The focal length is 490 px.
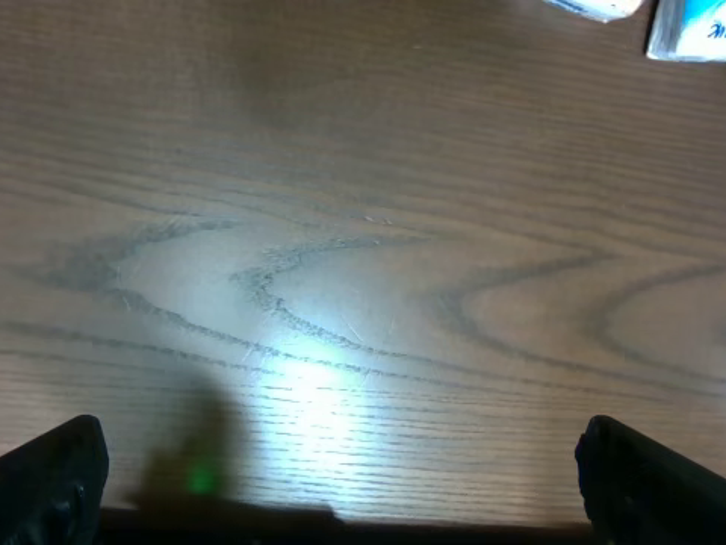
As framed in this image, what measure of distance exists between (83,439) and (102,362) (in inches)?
8.39

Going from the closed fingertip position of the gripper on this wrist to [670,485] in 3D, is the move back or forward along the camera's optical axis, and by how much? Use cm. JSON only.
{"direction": "back", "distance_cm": 2.5}

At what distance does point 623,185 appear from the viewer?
289mm

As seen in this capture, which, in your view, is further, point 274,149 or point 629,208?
point 629,208

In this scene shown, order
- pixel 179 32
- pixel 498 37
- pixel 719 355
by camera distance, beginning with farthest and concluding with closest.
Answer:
pixel 719 355 → pixel 498 37 → pixel 179 32

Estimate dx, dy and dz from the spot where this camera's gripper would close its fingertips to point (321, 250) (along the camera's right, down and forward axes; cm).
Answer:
(-1.8, -4.6, 18.1)

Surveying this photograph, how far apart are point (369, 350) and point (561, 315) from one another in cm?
12.0

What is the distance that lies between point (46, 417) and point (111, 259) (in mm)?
108

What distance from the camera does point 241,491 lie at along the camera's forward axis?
313 mm

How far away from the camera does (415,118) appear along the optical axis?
26.2cm

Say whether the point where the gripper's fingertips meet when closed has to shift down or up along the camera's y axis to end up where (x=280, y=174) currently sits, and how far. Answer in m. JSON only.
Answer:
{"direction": "up", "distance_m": 0.086}

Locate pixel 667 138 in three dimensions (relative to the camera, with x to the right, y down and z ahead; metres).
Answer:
(0.172, -0.076, 0.285)

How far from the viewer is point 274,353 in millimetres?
289

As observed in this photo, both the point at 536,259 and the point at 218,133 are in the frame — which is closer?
the point at 218,133

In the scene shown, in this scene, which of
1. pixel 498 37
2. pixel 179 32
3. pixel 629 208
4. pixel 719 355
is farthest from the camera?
pixel 719 355

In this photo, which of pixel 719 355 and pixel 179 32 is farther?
pixel 719 355

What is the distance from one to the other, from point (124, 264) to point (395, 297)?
0.153 meters

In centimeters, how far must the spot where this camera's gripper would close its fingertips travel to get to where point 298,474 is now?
24.3

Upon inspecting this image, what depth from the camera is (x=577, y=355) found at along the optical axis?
1.042 feet

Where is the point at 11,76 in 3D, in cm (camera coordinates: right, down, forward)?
(-17.2, -9.6, 22.9)

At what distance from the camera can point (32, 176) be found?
0.798 ft

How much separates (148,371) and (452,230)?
195 mm

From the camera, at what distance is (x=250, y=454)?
12.06 inches

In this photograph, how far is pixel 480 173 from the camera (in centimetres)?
27.6

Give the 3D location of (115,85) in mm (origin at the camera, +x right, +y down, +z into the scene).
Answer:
(-123, -93, 237)

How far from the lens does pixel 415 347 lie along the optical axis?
30.1 cm

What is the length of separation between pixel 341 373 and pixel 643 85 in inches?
9.23
